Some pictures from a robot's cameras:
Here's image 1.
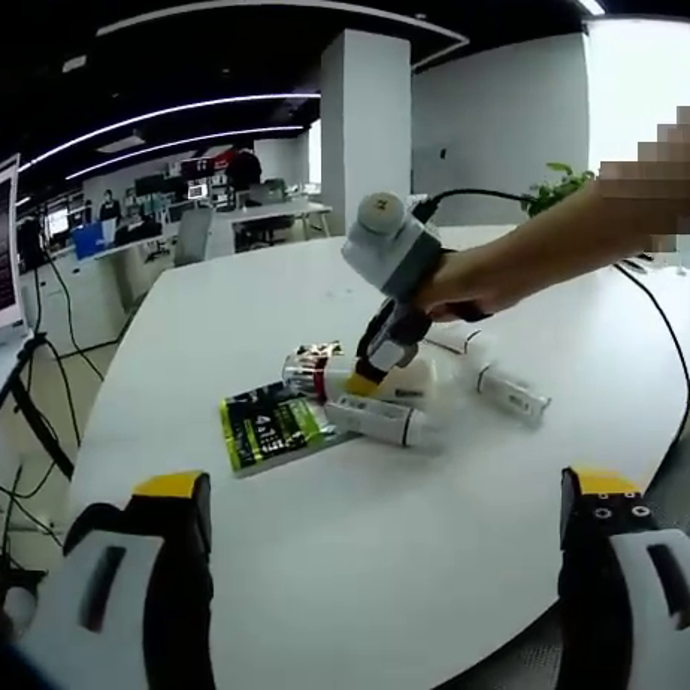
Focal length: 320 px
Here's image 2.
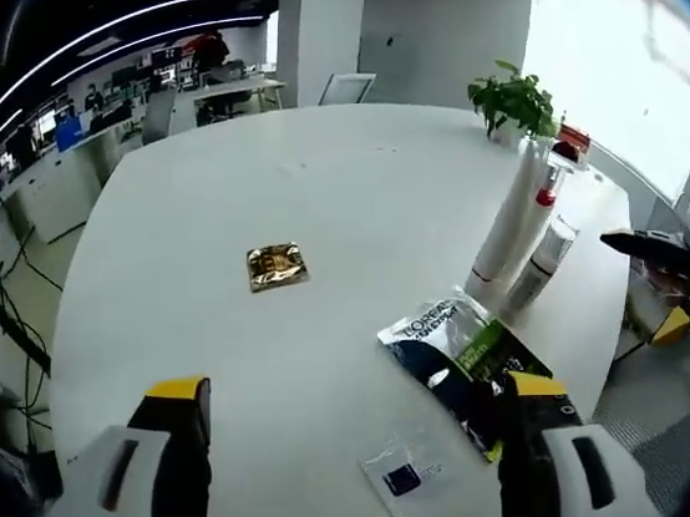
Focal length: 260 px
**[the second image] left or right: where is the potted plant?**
right

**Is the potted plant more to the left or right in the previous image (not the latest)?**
right

